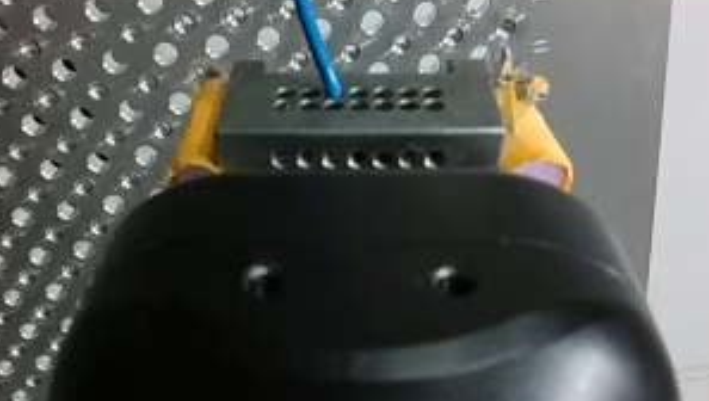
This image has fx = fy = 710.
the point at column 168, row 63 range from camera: 0.274m
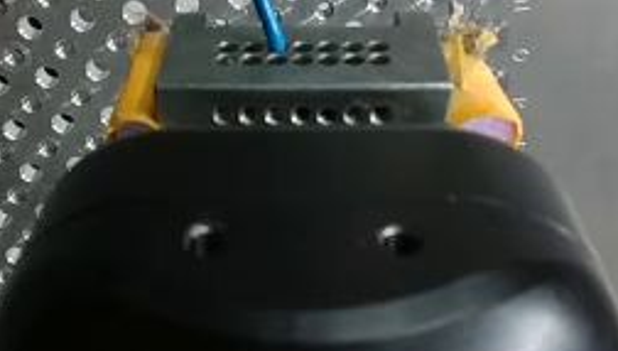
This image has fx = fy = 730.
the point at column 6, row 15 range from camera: 0.268m
